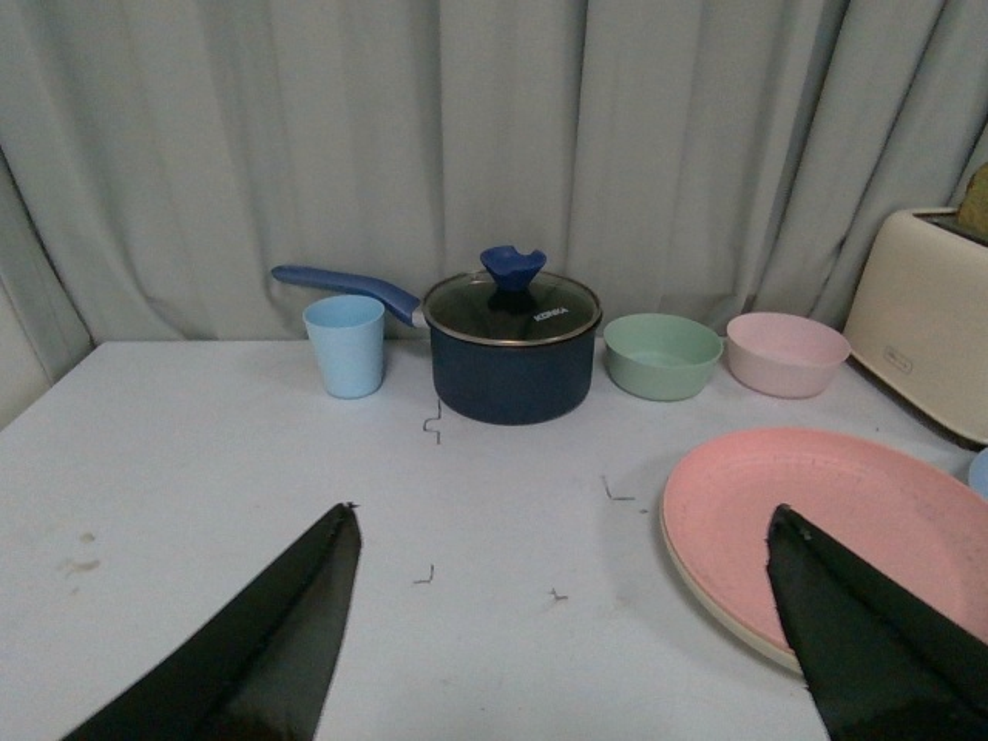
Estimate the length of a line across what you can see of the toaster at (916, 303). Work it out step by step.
Actual size ≈ 19.2 cm
Endpoints: (916, 212), (916, 406)
Size in the image = 406 - 212 = 194 px
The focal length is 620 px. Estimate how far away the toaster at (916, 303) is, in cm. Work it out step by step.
Distance = focal length * actual size / size in the image = 620 * 19.2 / 194 = 61.4 cm
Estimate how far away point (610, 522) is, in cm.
46.4
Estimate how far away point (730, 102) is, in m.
0.571
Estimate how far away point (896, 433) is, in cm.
56.7
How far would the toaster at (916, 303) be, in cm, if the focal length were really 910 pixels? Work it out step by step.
Distance = focal length * actual size / size in the image = 910 * 19.2 / 194 = 90.1 cm
